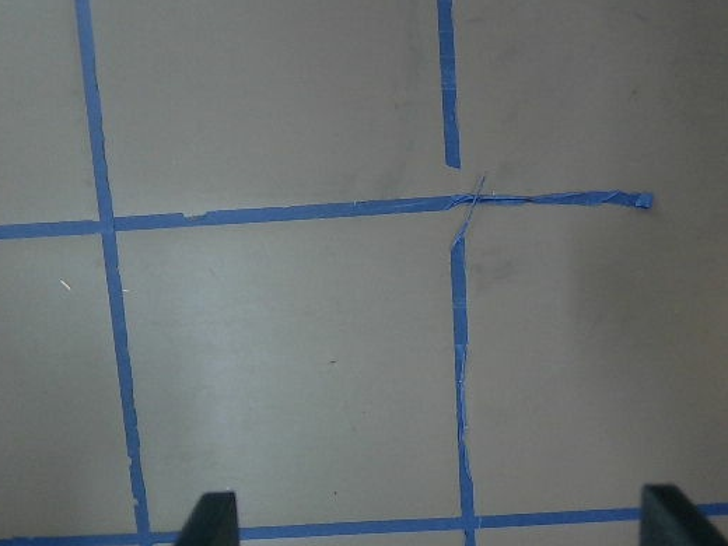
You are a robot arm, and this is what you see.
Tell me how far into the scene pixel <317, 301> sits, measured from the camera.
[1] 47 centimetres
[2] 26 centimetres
1
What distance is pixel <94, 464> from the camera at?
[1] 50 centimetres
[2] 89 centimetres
1
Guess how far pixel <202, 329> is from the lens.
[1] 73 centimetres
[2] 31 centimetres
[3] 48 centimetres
3
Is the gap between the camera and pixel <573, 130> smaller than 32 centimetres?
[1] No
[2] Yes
1
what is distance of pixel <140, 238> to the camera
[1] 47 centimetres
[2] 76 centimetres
1
